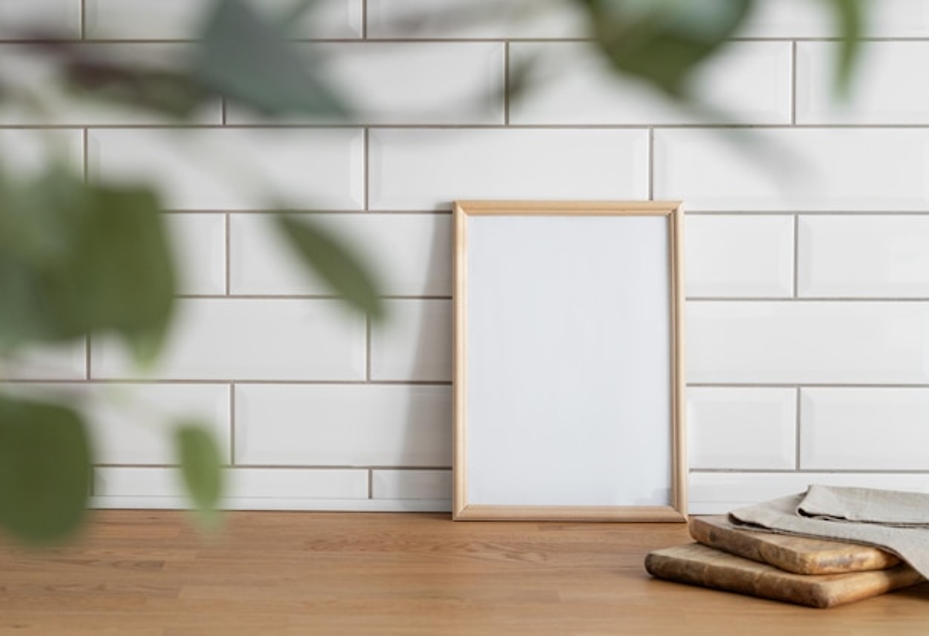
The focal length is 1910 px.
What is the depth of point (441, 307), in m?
2.009
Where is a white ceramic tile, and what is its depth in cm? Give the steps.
Location: (628, 101)
Edges: (512, 98), (788, 86)
Size in pixels = sqrt((788 - 512)^2 + (98 - 86)^2) = 276 px
Physical size: about 28.9 cm
Distance from the camera = focal length * physical size / size in pixels = 1910 * 28.9 / 276 = 200.0 cm
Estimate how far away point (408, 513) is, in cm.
201.9
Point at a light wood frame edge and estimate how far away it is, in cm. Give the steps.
Location: (675, 366)
Edges: (560, 203), (578, 518)
Size in pixels = sqrt((578 - 560)^2 + (518 - 203)^2) = 316 px
Physical size: about 32.6 cm
Distance from the camera = focal length * physical size / size in pixels = 1910 * 32.6 / 316 = 197.0 cm
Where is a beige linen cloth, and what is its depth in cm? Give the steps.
Location: (849, 519)
Edges: (729, 513), (928, 528)
Size in pixels = sqrt((928 - 729)^2 + (528 - 513)^2) = 200 px
Physical size: about 18.4 cm
Distance from the camera = focal length * physical size / size in pixels = 1910 * 18.4 / 200 = 175.7 cm
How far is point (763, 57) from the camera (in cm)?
200.2
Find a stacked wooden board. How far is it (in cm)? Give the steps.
Location: (779, 567)
Edges: (649, 555), (922, 578)
Size in pixels = sqrt((922 - 649)^2 + (578 - 555)^2) = 274 px
Physical size: about 24.1 cm
Distance from the camera = focal length * physical size / size in pixels = 1910 * 24.1 / 274 = 168.0 cm
